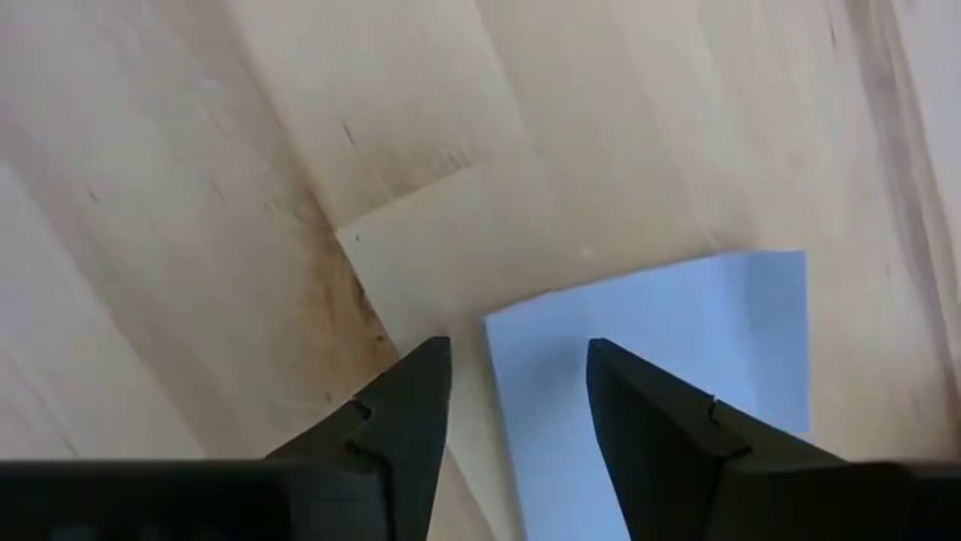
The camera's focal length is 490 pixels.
Operator: In which direction and by how much should the end effector translate sideways to align with the pale blue notepad at (721, 338)? Measure in cm. A rough figure will do.
Robot: 4 centimetres to the right, approximately.
Operator: Looking at this photo, what's the depth of the pale blue notepad at (721, 338)? Measure in cm. A rough figure will do.
Robot: 11 centimetres from the camera.
